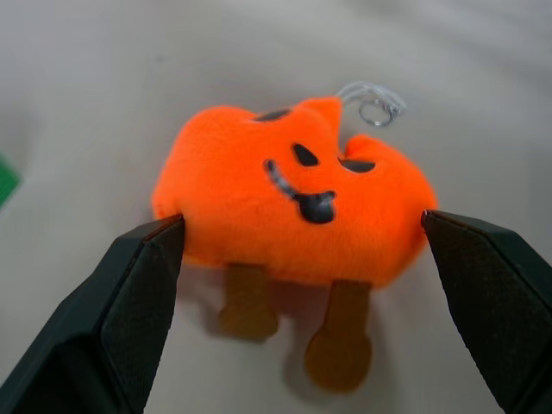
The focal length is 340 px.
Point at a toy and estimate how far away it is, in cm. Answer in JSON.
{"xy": [277, 206], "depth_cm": 9.4}
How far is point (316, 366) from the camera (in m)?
0.099
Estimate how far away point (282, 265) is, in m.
0.098
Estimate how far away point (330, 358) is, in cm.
10.0
